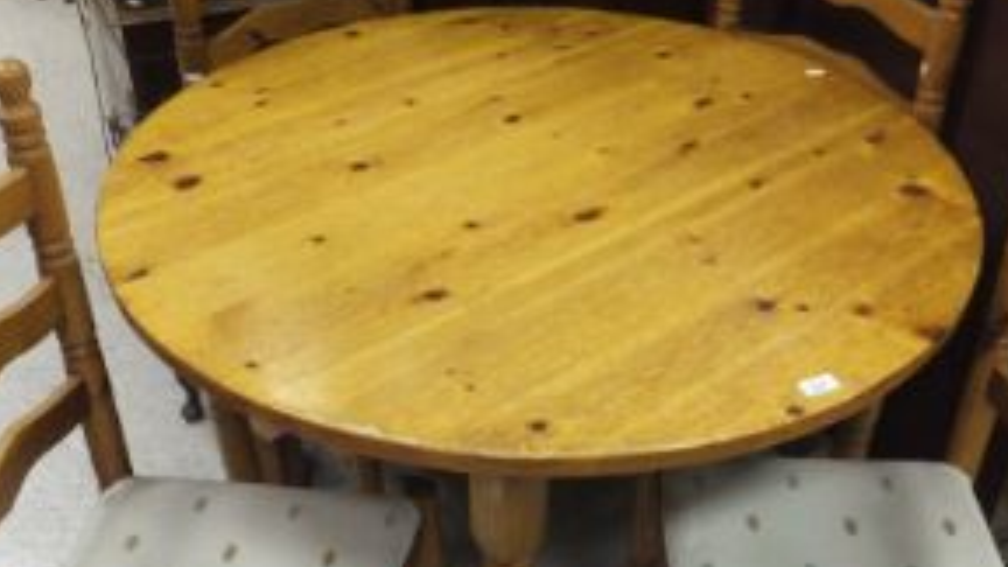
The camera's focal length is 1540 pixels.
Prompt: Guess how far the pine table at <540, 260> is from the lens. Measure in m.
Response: 1.632 meters, roughly.

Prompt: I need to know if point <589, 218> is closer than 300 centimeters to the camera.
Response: yes

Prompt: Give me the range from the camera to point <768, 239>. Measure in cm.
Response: 166.3 centimeters from the camera.

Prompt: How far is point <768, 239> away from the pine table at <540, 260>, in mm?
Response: It's about 249 millimeters.

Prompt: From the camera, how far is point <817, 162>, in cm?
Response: The camera is 179.3 centimeters from point <817, 162>.

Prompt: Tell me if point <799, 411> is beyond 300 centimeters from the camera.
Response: no

